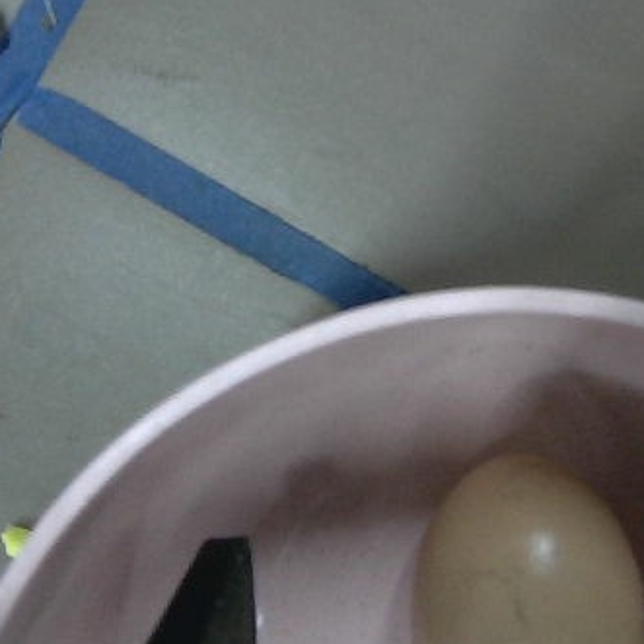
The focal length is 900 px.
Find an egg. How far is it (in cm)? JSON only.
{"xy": [530, 609], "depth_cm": 15.2}
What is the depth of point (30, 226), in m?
0.179
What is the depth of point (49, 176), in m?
0.179
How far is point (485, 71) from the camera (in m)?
0.184
